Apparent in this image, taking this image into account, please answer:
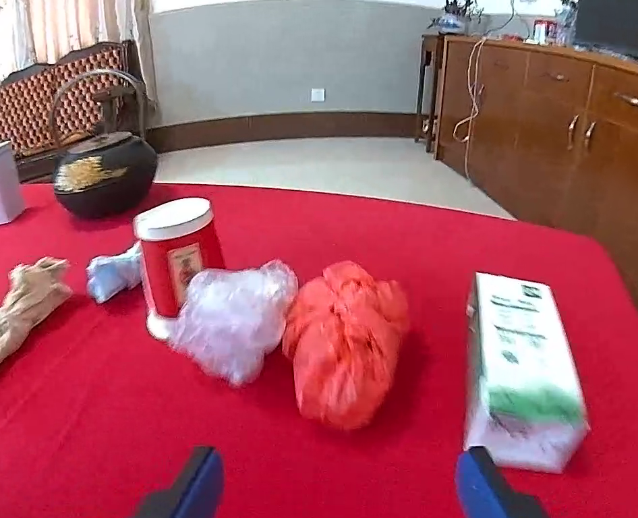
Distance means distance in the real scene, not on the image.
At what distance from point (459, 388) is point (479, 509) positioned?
0.148 metres

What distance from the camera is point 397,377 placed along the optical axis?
233 mm

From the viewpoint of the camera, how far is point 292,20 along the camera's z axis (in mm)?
2262

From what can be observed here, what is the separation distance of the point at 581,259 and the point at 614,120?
96.4 cm

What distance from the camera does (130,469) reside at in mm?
177

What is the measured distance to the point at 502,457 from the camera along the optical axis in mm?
173

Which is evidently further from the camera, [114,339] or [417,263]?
[417,263]

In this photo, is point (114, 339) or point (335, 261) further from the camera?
point (335, 261)

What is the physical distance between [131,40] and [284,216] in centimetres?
241.4

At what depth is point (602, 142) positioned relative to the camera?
1.040 m

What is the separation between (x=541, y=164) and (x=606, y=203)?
359 millimetres

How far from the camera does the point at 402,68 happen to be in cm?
247.7

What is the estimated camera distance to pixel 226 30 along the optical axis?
224.4cm

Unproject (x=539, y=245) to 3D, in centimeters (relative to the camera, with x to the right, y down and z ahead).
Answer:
(23.2, -2.4, 39.6)

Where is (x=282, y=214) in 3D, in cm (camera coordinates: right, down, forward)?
(-3.9, -5.0, 45.4)

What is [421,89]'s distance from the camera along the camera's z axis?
250.4 centimetres

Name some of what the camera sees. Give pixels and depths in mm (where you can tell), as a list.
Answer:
- orange plastic bag [344,344]: 201 mm
- green-white tissue box [523,365]: 186 mm
- clear plastic bag [233,318]
- red canister [179,264]: 253 mm

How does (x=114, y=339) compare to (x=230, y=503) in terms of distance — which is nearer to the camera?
(x=230, y=503)
